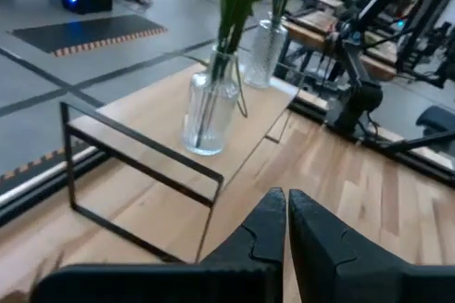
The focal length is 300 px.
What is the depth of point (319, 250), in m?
0.066
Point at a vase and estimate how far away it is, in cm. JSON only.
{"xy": [271, 33], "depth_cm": 53.5}
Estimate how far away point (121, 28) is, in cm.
301.7
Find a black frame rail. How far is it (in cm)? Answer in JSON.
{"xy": [70, 132], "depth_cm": 33.9}
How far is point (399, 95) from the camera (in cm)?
378.6
